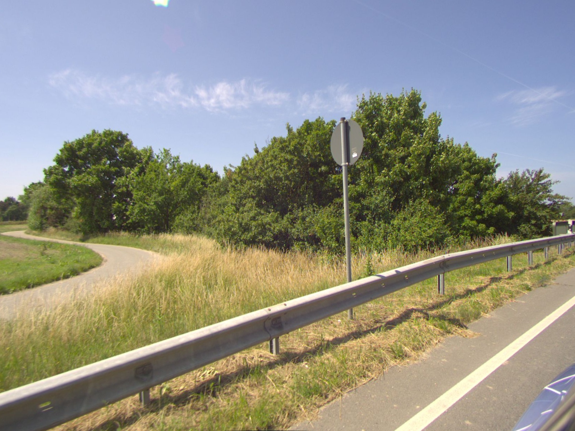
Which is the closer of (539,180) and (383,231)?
(383,231)

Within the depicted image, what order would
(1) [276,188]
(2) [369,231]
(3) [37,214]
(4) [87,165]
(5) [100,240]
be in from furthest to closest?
(3) [37,214] > (4) [87,165] > (5) [100,240] > (1) [276,188] > (2) [369,231]

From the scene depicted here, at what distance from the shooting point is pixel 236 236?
1627 centimetres

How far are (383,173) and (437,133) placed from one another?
374cm

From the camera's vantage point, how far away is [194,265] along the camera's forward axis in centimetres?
1086

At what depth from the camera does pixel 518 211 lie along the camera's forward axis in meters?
31.4

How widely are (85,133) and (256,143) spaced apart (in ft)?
82.1

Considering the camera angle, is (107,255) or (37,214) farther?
(37,214)

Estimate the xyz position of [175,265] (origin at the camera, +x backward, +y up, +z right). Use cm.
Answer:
(-1045, -145, -332)

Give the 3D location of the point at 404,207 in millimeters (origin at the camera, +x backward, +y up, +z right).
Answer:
(-18263, 395, 5884)

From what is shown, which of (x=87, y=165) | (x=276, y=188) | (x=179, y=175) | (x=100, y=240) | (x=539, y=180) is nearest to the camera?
(x=276, y=188)

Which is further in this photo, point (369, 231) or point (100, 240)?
point (100, 240)

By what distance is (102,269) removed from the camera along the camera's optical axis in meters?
15.8

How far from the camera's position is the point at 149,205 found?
31438mm

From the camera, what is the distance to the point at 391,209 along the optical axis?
66.0 ft

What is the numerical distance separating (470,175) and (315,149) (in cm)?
1690

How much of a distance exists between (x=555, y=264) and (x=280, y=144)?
12545mm

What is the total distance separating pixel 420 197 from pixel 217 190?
1744 cm

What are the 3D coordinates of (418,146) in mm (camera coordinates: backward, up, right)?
(-17276, 3163, 6202)

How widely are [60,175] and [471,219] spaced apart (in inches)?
1495

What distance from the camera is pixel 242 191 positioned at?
20.6 m

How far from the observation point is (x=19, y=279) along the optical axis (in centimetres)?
1187

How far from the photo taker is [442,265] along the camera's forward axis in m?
6.27
